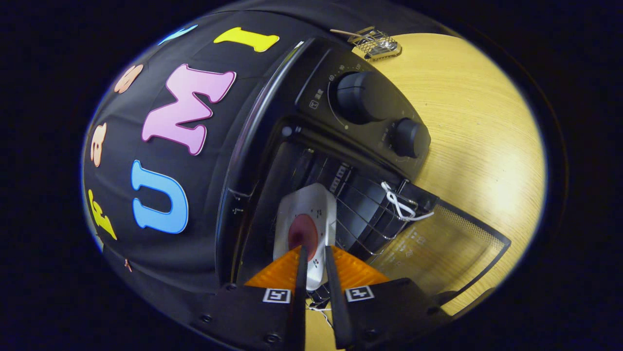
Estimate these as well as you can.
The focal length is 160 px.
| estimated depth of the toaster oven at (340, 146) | 3.8 in |
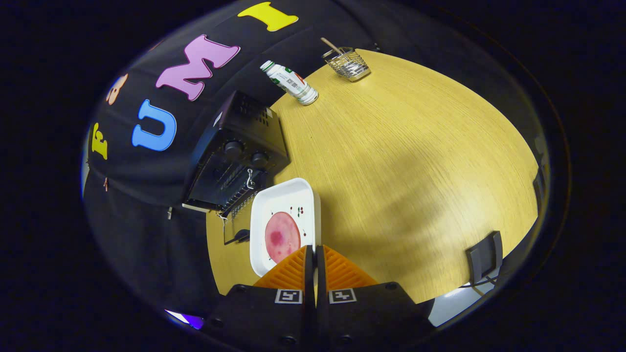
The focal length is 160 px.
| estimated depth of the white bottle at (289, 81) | 12.9 in |
